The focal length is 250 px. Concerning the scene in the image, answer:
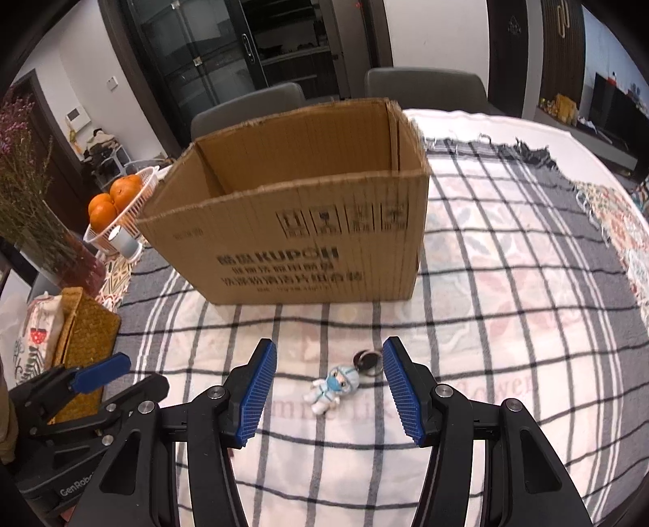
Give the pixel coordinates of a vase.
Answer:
(69, 261)

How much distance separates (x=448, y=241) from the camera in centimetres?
27.2

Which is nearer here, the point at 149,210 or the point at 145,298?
the point at 149,210

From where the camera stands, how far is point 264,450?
186 millimetres

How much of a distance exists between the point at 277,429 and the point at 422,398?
17.6 centimetres

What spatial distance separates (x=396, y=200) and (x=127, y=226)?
1.768ft

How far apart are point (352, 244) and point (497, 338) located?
172 millimetres

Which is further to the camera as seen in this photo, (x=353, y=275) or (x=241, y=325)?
(x=241, y=325)

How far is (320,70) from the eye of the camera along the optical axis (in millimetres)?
2301

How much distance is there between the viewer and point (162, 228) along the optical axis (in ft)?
0.539

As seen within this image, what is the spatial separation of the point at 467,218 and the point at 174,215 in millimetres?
325

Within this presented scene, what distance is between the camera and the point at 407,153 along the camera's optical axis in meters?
0.176

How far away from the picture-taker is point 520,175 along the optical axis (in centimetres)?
31.7

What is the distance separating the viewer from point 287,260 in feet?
0.631

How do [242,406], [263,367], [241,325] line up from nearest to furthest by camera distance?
[242,406], [263,367], [241,325]

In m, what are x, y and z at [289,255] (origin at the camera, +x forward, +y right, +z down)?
(0.186, -0.029, -0.018)

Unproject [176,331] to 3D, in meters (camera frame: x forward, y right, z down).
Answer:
(0.276, -0.196, 0.067)

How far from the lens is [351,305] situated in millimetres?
252
